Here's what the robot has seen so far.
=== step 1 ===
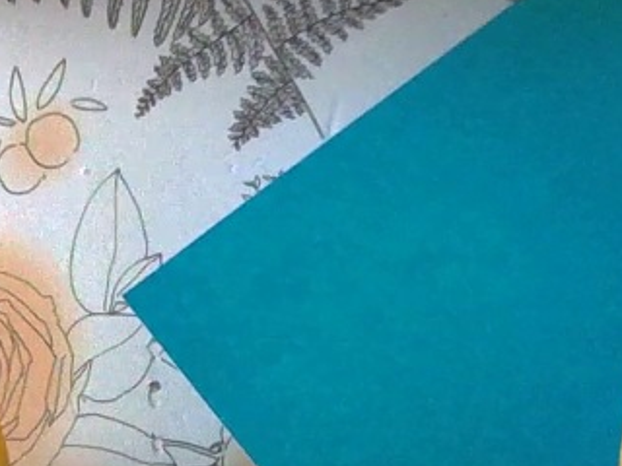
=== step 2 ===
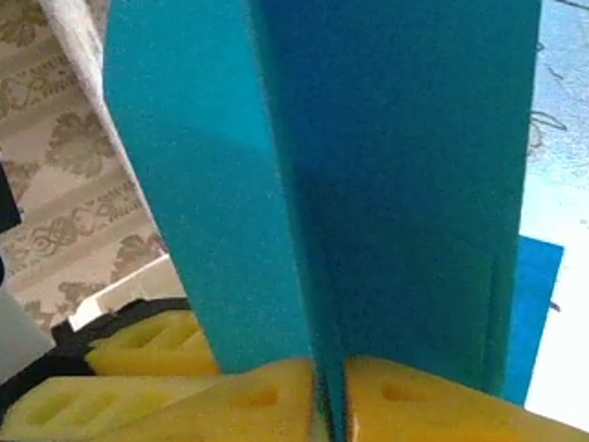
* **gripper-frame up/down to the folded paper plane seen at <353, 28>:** 4.7 centimeters up
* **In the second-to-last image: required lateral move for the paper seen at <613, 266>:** right
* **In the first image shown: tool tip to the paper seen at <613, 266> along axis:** 1.6 centimeters
